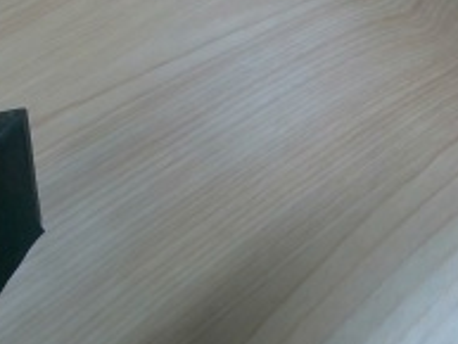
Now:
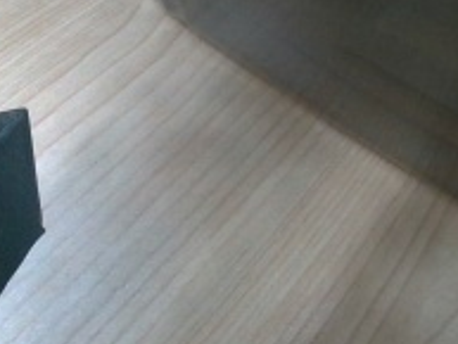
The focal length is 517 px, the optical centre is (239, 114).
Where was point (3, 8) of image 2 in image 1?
[345, 93]
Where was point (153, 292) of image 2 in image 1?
out of view
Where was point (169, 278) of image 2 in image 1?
out of view
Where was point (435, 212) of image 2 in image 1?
out of view
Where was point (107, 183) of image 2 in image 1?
out of view
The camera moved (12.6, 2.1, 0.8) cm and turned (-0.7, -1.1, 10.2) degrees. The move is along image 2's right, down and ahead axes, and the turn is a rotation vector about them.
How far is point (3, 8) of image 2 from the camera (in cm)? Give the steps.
Match in image 1: (345, 93)
Lens distortion: small
Without the rotation = (345, 93) rotated by (0.7, 1.1, -10.2) degrees = (349, 67)
Disparity in x = 349 - 3 = 346 px
Pixels from centre = 349 - 239 = 110 px
Depth = (focal length * move right - pixels from centre * move ahead) / disparity = (517 * 12.6 - 110 * 0.8) / 346 = (6514.2 - 88) / 346 = 6426.2 / 346 = 18.6 cm
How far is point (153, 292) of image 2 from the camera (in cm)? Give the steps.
Match in image 1: out of view, so can't triangulate
Depth ≈ 13.7 cm
